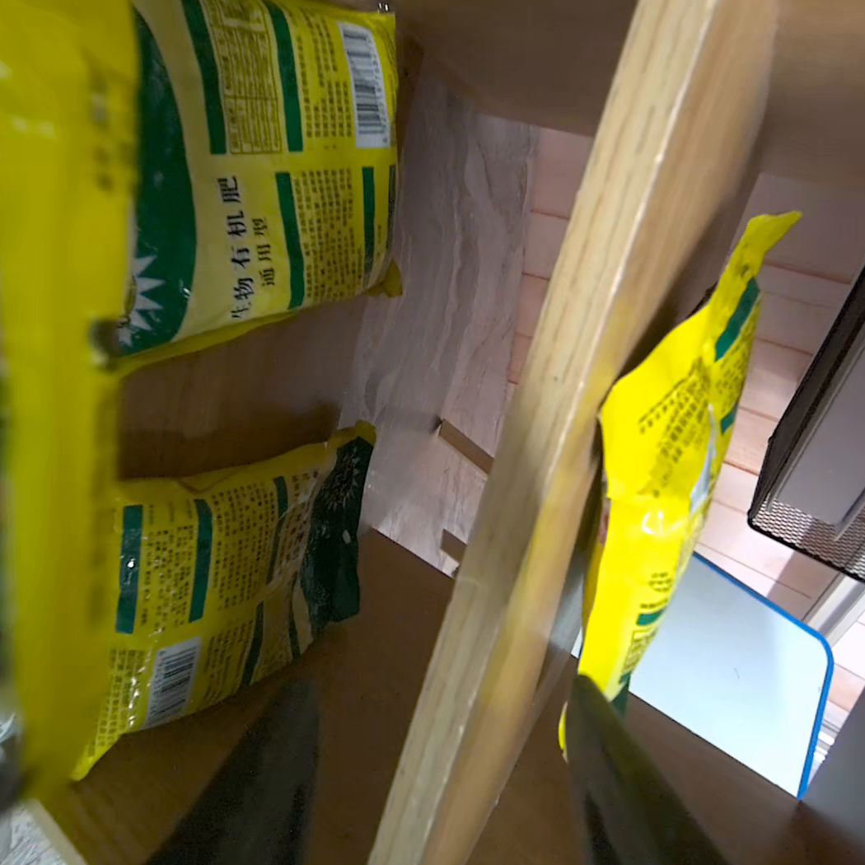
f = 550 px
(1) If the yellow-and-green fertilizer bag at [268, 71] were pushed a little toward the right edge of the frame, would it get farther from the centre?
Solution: No
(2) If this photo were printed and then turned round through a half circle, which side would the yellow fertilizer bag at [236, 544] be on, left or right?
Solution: Right
